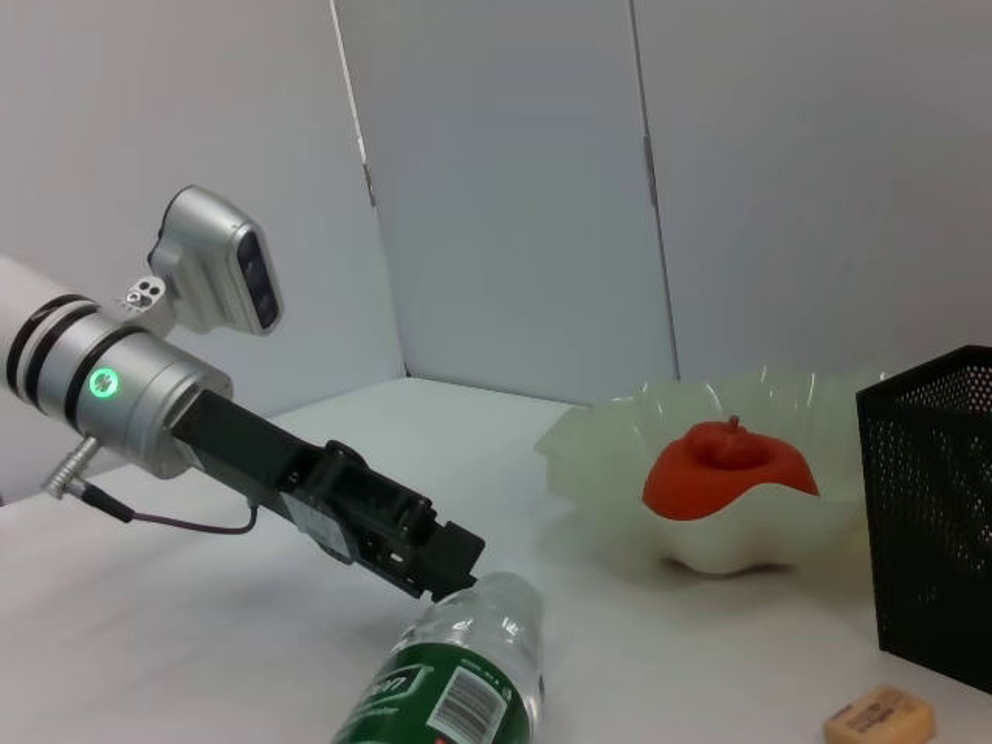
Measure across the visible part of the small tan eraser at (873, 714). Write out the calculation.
Physical span ≈ 3.3 cm
Edges: (836, 714), (933, 714)
Span in pixels = 933 - 836 = 97 px
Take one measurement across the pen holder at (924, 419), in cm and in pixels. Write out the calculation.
Physical span ≈ 11.7 cm
Edges: (924, 365), (924, 665)
Span in pixels = 665 - 365 = 300 px
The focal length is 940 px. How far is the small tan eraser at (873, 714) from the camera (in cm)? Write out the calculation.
Depth = focal length · physical span / span in pixels = 940 · 3.3 / 97 = 32.0 cm
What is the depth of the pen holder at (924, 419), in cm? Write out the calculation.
Depth = focal length · physical span / span in pixels = 940 · 11.7 / 300 = 36.7 cm
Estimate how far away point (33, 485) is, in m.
0.798
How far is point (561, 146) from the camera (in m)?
0.703
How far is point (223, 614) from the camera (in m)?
0.516
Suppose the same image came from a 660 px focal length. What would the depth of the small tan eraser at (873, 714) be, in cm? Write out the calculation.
Depth = focal length · physical span / span in pixels = 660 · 3.3 / 97 = 22.5 cm
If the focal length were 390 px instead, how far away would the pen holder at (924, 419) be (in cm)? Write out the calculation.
Depth = focal length · physical span / span in pixels = 390 · 11.7 / 300 = 15.2 cm
